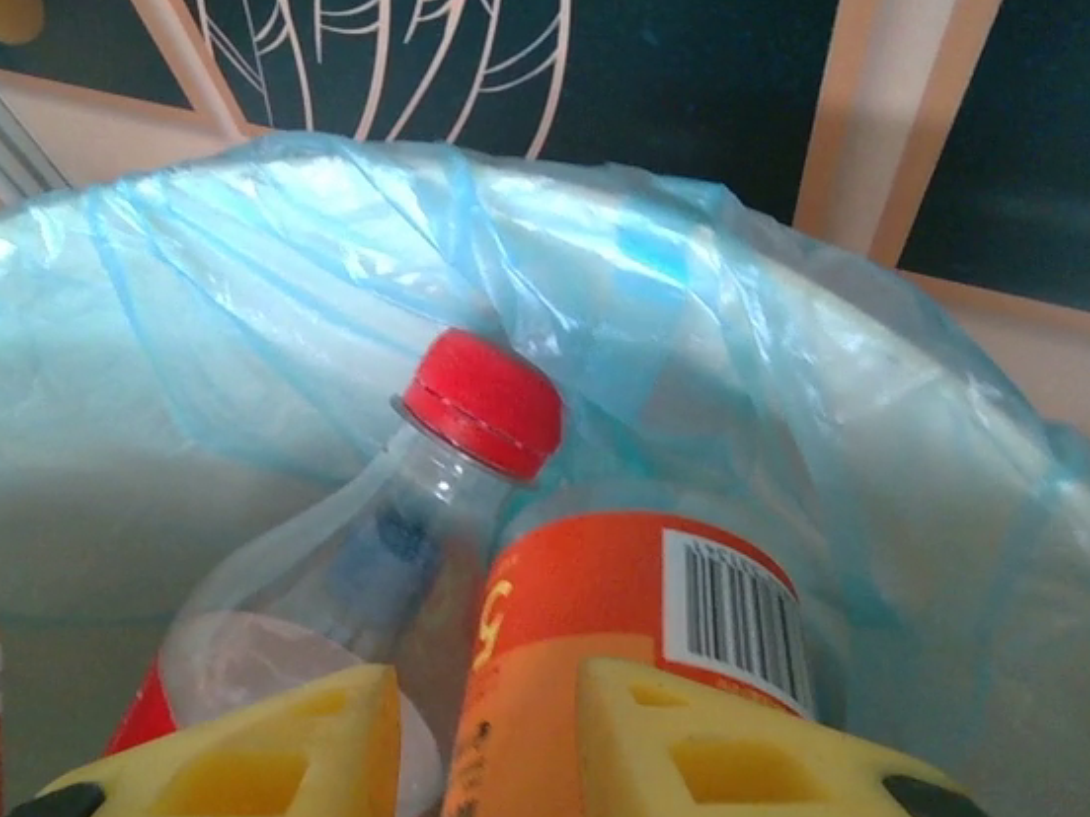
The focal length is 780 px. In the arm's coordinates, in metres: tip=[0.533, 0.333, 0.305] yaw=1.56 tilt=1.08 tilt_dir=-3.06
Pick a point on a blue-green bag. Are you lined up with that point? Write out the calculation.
Blue-green bag: at (133, 385)
Where the gripper would land if it went straight down: (512, 743)
Offset right in the picture ≈ -0.087 m
Offset up in the picture ≈ 0.083 m
Picture right, in the arm's axes = (cos(yaw), sin(yaw)) = (cos(1.56), sin(1.56)) = (0.011, 1.000)
Picture up, in the arm's axes = (-sin(yaw), cos(yaw)) = (-1.000, 0.011)
Move = offset right * picture right + offset up * picture up = -0.087 * (0.011, 1.000) + 0.083 * (-1.000, 0.011) = (-0.084, -0.086) m
Goal = tip + move = (0.533, 0.333) + (-0.084, -0.086) = (0.449, 0.247) m
Distance to move = sqrt((-0.084)^2 + (-0.086)^2) = 0.120 m
Lined up (within 0.02 m)? 0.120 >= 0.02, so no
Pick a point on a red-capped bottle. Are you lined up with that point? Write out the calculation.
Red-capped bottle: at (478, 405)
Where the gripper would land if it went straight down: (512, 743)
Offset right in the picture ≈ -0.005 m
Offset up in the picture ≈ 0.061 m
Picture right, in the arm's axes = (cos(yaw), sin(yaw)) = (cos(1.56), sin(1.56)) = (0.011, 1.000)
Picture up, in the arm's axes = (-sin(yaw), cos(yaw)) = (-1.000, 0.011)
Move = offset right * picture right + offset up * picture up = -0.005 * (0.011, 1.000) + 0.061 * (-1.000, 0.011) = (-0.061, -0.004) m
Goal = tip + move = (0.533, 0.333) + (-0.061, -0.004) = (0.472, 0.329) m
Distance to move = sqrt((-0.061)^2 + (-0.004)^2) = 0.061 m
Lined up (within 0.02 m)? 0.061 >= 0.02, so no
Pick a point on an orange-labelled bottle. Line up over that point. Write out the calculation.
Orange-labelled bottle: at (626, 622)
Where the gripper would land if it went straight down: (512, 743)
Offset right in the picture ≈ 0.018 m
Offset up in the picture ≈ 0.017 m
Picture right, in the arm's axes = (cos(yaw), sin(yaw)) = (cos(1.56), sin(1.56)) = (0.011, 1.000)
Picture up, in the arm's axes = (-sin(yaw), cos(yaw)) = (-1.000, 0.011)
Move = offset right * picture right + offset up * picture up = 0.018 * (0.011, 1.000) + 0.017 * (-1.000, 0.011) = (-0.017, 0.018) m
Goal = tip + move = (0.533, 0.333) + (-0.017, 0.018) = (0.516, 0.351) m
Distance to move = sqrt((-0.017)^2 + 0.018^2) = 0.025 m
Lined up already (within 0.02 m)? 0.025 >= 0.02, so no
